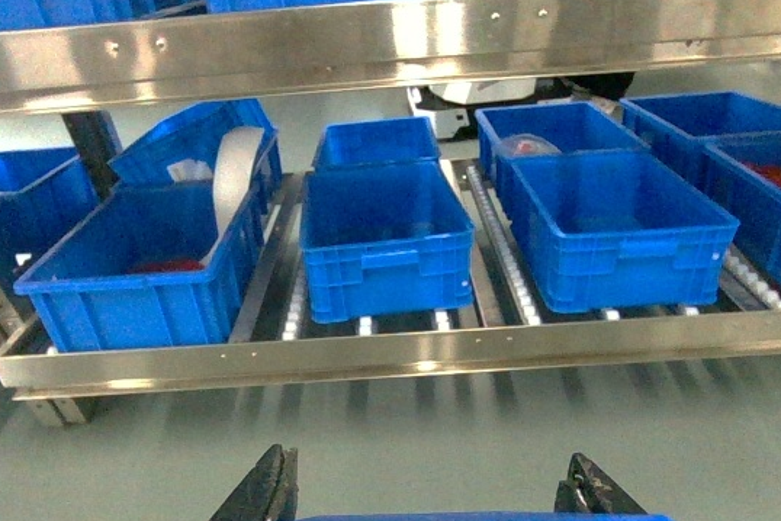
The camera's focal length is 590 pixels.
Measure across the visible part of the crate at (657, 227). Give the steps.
Physical size: about 44.0 cm
Edge pixels: (516, 237), (736, 222)
Size in the image = sqrt((736 - 516)^2 + (237 - 222)^2) = 221 px
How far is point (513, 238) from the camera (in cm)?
149.1
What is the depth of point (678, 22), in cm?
72.0
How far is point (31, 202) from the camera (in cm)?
153.5
